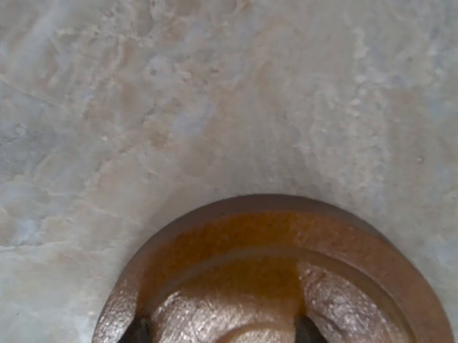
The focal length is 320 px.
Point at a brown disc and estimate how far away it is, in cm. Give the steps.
Position in the image: (257, 260)
Edges: (104, 306), (441, 306)
Apparent span = 441 - 104 = 337 px
Physical span ≈ 10.2 cm
Depth = focal length * physical span / apparent span = 320 * 10.2 / 337 = 9.7 cm
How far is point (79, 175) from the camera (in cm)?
9.5
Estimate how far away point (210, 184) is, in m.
0.094
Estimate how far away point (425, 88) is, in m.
0.086
